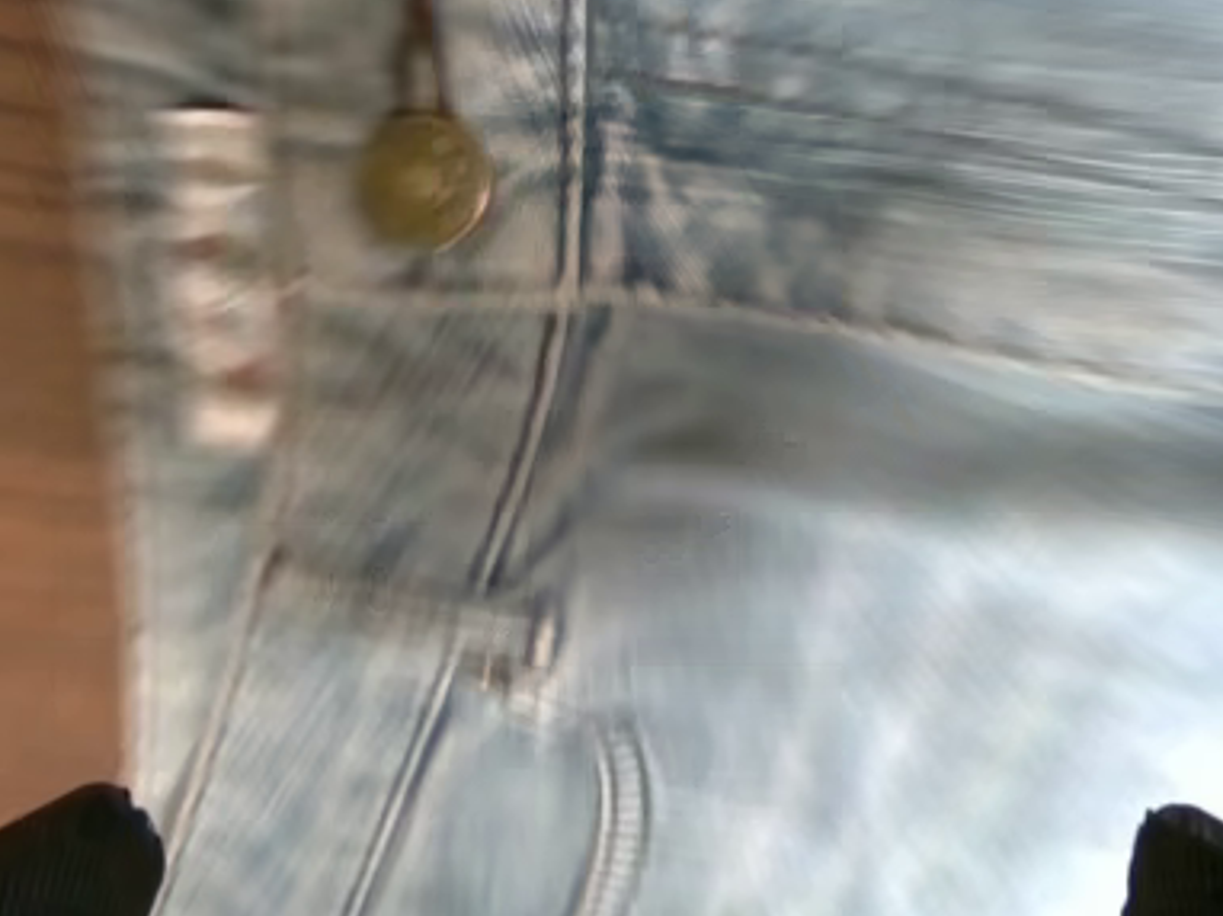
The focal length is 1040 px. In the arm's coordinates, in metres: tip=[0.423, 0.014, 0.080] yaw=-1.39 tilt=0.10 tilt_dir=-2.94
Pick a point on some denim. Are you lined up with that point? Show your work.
Denim: pixel (974, 469)
Going straight down, the gripper lands at: (636, 406)
Offset right in the image ≈ 0.057 m
Offset up in the image ≈ -0.011 m
Image right, in the arm's axes = (cos(yaw), sin(yaw)) = (cos(-1.39), sin(-1.39)) = (0.180, -0.984)
Image up, in the arm's axes = (-sin(yaw), cos(yaw)) = (0.984, 0.180)
Move = offset right × image right + offset up × image up = 0.057 × (0.180, -0.984) + (-0.011) × (0.984, 0.180) = (-0.001, -0.058) m
Goal = tip + move = (0.423, 0.014) + (-0.001, -0.058) = (0.422, -0.044) m
Length of the move = √((-0.001)² + (-0.058)²) = 0.058 m
Lined up (within 0.02 m)? 0.058 ≥ 0.02, so no
